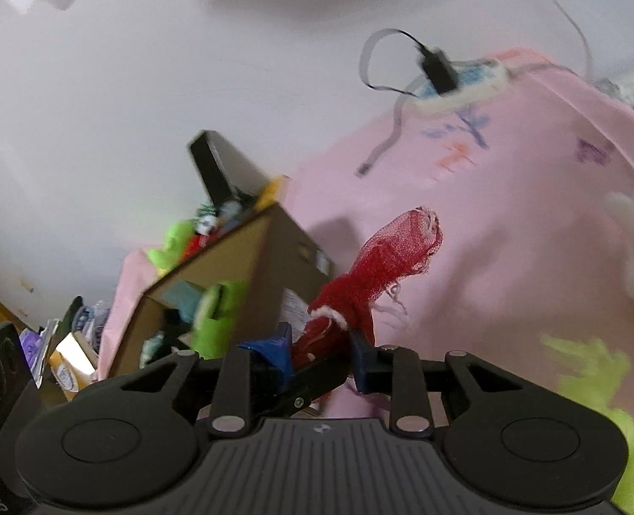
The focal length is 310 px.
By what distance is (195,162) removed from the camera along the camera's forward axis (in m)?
0.636

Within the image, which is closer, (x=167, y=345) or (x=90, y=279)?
(x=167, y=345)

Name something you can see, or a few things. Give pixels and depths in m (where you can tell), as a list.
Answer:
- pink sheet [514,217]: 0.249 m
- red mesh cloth [392,255]
- cardboard box [257,276]: 0.262 m

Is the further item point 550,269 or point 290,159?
point 290,159

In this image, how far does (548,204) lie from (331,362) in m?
0.247

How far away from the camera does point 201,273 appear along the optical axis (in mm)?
430

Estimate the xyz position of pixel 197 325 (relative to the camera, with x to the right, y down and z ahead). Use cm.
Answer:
(-12.9, 7.3, 31.6)

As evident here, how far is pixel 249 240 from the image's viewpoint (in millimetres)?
379

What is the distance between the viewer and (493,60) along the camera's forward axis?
382 mm

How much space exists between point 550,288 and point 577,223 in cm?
6.9

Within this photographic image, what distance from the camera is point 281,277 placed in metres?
0.287

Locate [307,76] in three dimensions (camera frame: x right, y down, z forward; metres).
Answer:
(-0.021, -0.342, 0.525)

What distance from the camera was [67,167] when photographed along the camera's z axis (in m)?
0.676

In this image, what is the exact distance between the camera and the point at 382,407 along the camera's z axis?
0.735 ft

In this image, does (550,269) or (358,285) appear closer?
(358,285)

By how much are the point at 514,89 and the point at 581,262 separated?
0.331m

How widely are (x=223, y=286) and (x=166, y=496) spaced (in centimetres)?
28.5

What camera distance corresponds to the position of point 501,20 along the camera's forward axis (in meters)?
0.379
